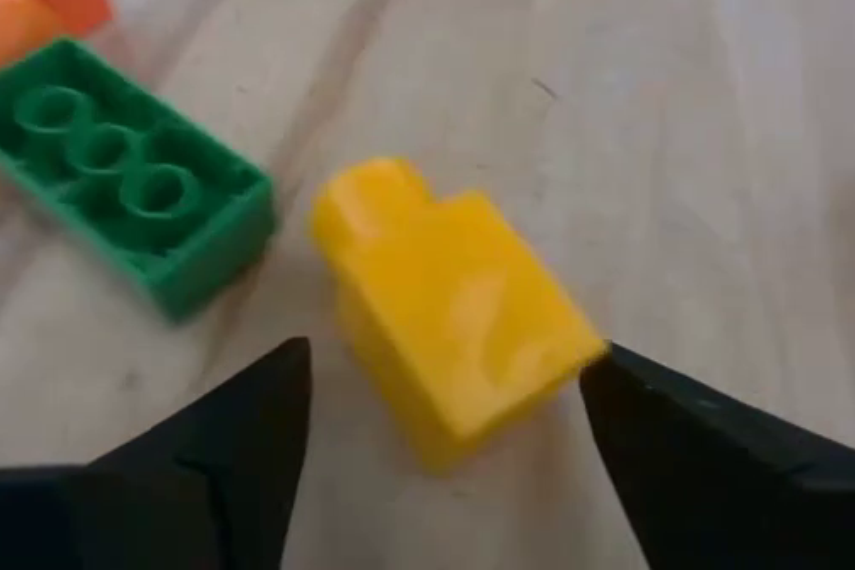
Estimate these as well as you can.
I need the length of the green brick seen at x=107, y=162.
2.5 inches
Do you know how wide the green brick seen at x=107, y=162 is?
1.3 inches
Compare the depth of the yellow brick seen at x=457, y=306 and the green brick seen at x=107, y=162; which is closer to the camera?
the yellow brick
